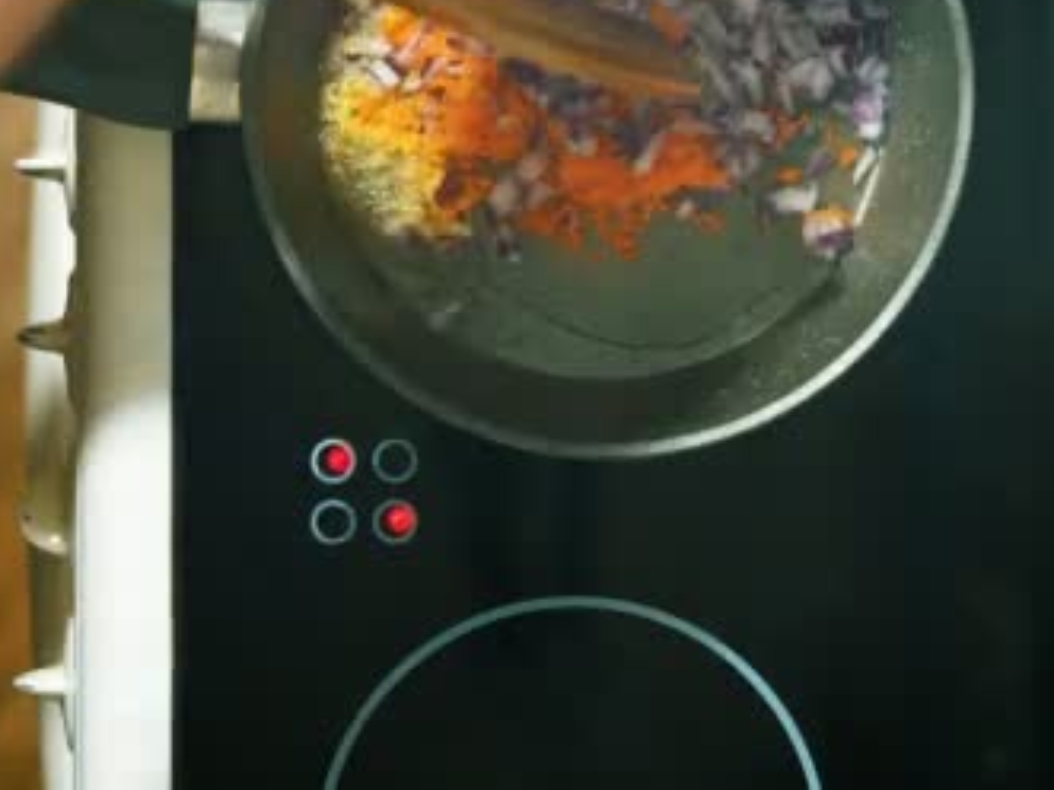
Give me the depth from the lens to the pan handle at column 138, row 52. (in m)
Estimated at 0.828 meters.
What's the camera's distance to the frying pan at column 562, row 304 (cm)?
I'd say 89.1 centimeters.
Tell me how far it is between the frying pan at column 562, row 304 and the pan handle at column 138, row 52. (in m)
Somewhere around 0.151 meters.
